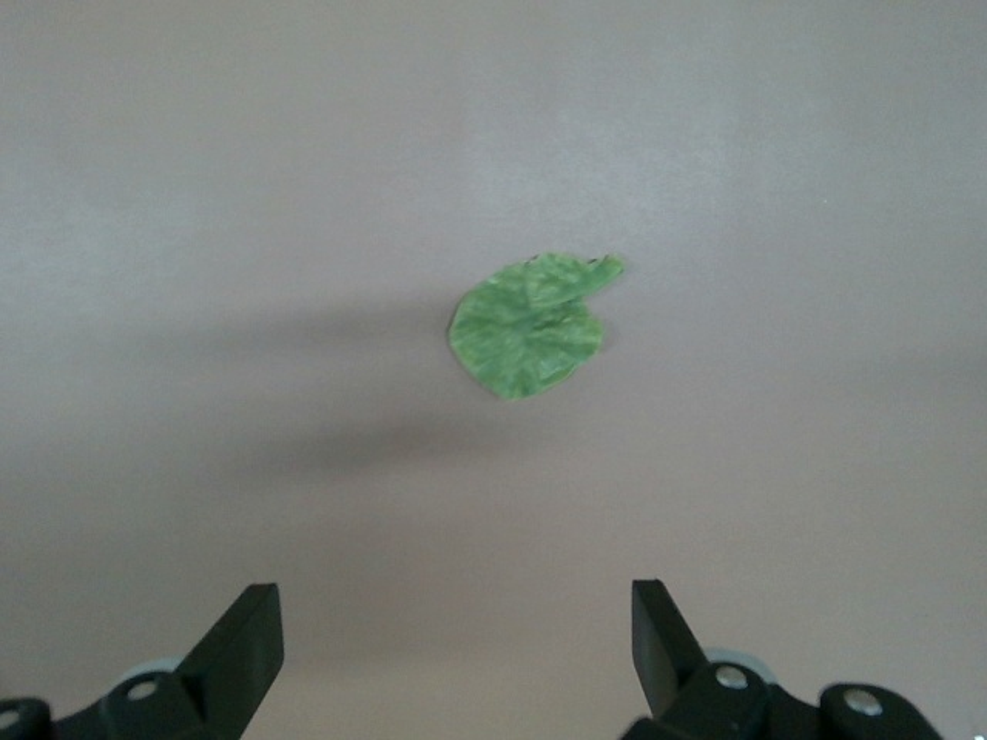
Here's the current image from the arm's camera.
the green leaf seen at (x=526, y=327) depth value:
0.478 m
